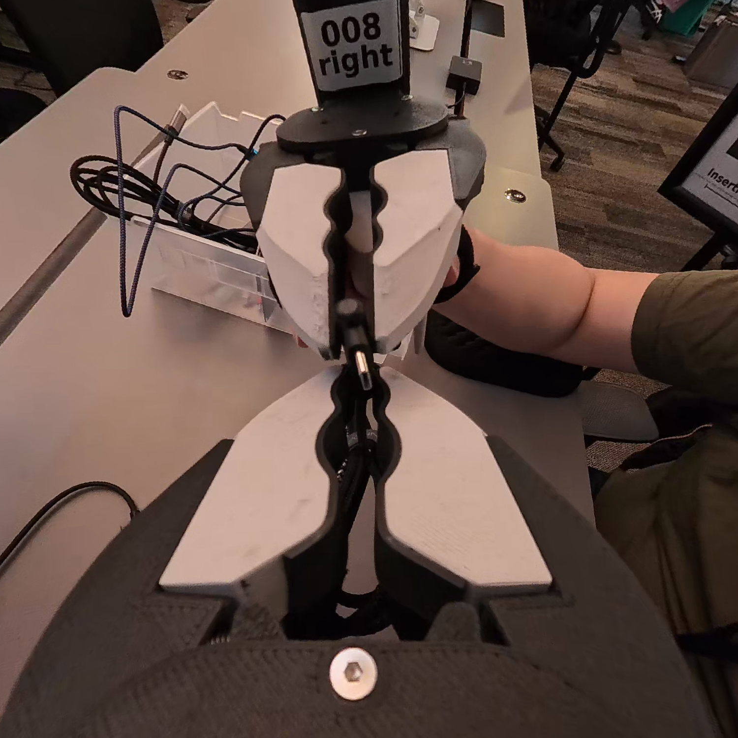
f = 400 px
> How much distance separates the camera from point (277,327)? Tell me briefly.
The depth is 0.427 metres.
> Quick one: depth of point (182,539)? Tell me briefly.
0.069 metres or so.
> quick check: point (696,636) or point (347,442) closer to cam? Tell me briefly.
It's point (347,442).
> How much distance separates the camera from point (87,422)? Tell me briefly.
0.339 metres.
> Please compute the straight-line distance between point (347,442) and point (696,636). Tell me briefly.
Around 0.393 metres, point to point.
